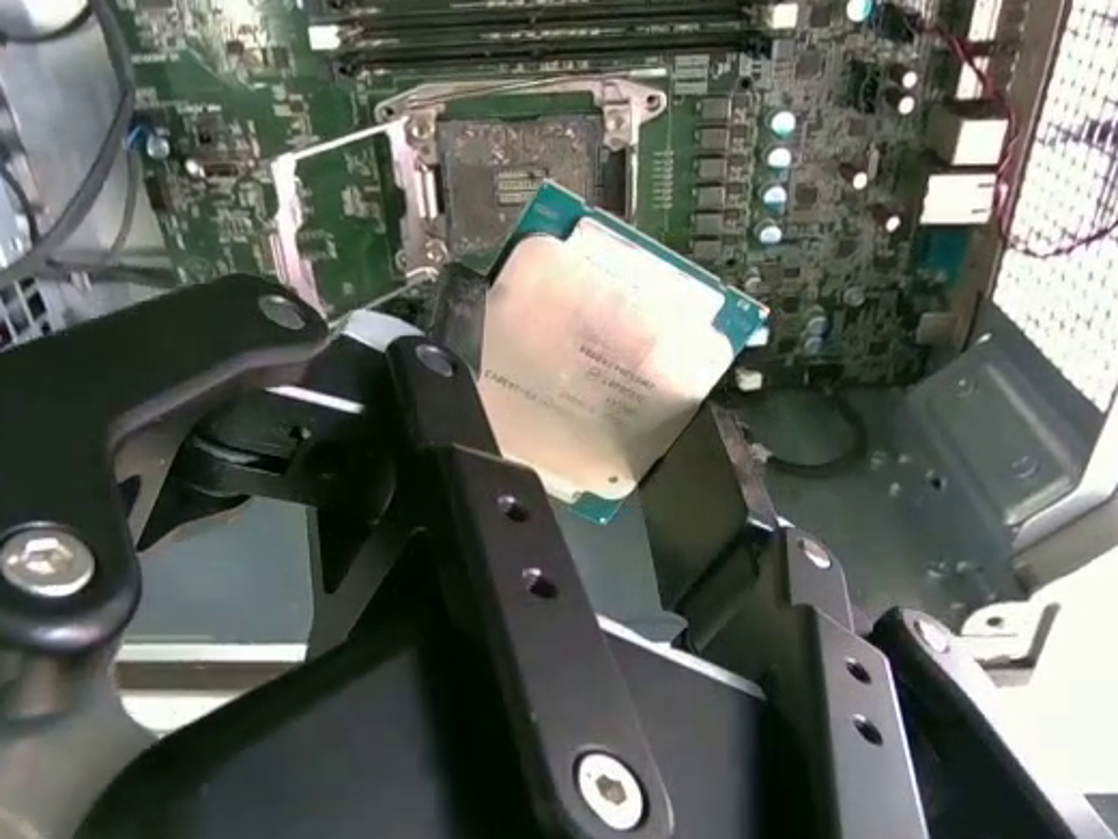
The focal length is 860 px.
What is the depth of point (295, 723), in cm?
6.2
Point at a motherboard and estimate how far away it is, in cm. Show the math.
Location: (714, 82)
Opposite edges: (142, 153), (921, 153)
Apparent size = 921 - 142 = 779 px
Physical size ≈ 28.3 cm
Distance = focal length × physical size / apparent size = 860 × 28.3 / 779 = 31.2 cm
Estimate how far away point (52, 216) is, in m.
0.346
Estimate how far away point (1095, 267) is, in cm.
23.5
